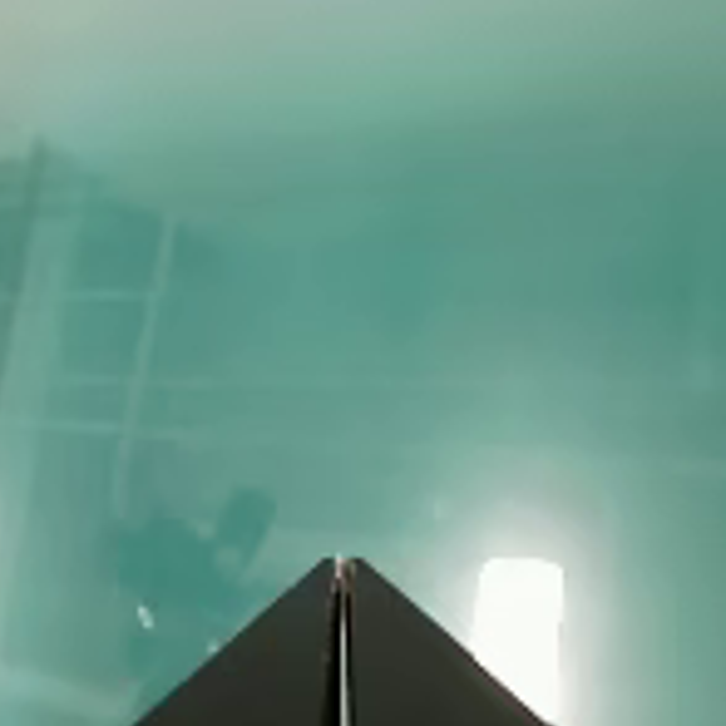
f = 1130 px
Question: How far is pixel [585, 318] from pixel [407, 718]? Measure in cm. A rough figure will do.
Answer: 31 centimeters.

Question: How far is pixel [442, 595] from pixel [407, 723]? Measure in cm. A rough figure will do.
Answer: 29 centimeters.

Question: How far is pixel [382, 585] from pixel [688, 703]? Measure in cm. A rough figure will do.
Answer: 24 centimeters.

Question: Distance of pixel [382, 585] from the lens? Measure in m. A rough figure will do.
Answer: 0.15 meters.

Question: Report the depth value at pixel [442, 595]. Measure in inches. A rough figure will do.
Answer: 16 inches.

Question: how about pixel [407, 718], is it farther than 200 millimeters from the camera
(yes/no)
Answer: No.

